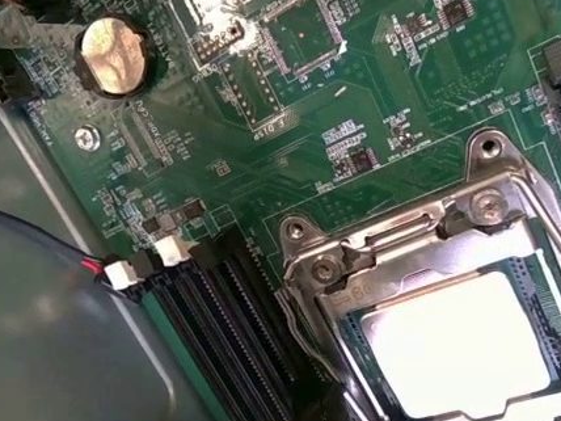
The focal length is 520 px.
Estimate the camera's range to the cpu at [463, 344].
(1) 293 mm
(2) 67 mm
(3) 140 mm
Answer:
(3)
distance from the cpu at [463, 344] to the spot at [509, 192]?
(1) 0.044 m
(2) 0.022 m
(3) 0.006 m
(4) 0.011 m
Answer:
(1)
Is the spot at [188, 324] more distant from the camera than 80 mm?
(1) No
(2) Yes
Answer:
(2)
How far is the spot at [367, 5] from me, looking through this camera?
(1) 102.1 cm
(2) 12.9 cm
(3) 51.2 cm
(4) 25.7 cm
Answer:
(2)
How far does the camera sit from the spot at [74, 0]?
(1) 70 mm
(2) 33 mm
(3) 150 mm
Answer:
(3)
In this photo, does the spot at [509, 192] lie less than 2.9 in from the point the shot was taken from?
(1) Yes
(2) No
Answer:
(2)
